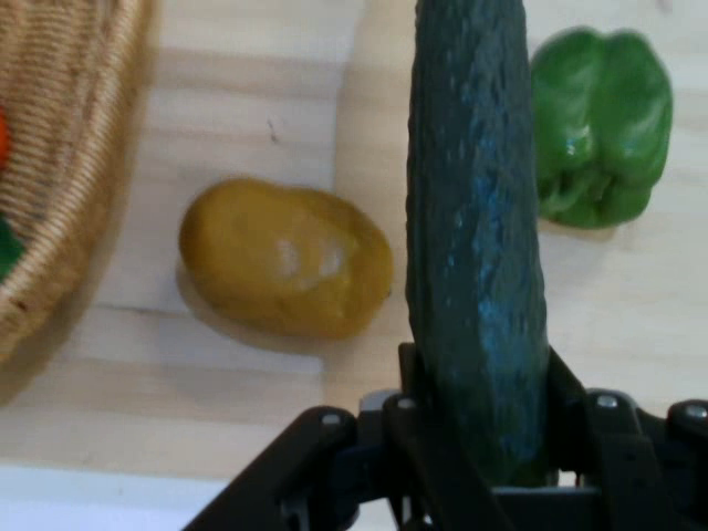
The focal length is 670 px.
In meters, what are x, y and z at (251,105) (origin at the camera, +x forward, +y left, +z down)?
(0.343, 0.053, -0.081)

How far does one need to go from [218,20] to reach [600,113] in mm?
204

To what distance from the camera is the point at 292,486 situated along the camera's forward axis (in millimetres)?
112

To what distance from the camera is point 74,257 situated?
264mm

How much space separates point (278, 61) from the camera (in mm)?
352

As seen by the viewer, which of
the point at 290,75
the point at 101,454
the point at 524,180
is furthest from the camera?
the point at 290,75

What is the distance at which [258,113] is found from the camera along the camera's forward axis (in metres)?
0.341

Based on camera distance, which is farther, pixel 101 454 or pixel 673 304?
pixel 673 304

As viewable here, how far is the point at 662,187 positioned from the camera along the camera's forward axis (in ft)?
1.093

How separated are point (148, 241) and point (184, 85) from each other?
86mm

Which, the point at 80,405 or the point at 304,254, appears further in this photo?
the point at 80,405

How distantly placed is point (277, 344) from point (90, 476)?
0.309ft

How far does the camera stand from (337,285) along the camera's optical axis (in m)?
0.260

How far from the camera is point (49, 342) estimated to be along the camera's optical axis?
30.1 centimetres

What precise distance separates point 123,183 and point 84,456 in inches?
5.04

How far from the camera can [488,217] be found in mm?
152

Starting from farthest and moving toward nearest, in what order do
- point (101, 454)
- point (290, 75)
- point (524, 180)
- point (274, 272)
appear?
point (290, 75) → point (101, 454) → point (274, 272) → point (524, 180)

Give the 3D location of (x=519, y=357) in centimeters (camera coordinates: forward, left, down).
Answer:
(14.8, -3.6, 2.1)

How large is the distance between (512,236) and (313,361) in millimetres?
166

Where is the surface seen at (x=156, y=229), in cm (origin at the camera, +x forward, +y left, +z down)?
(32.0, 9.4, -1.7)

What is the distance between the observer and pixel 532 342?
0.493ft

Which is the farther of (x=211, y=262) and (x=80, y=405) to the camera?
(x=80, y=405)

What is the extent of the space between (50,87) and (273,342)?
16.9 centimetres
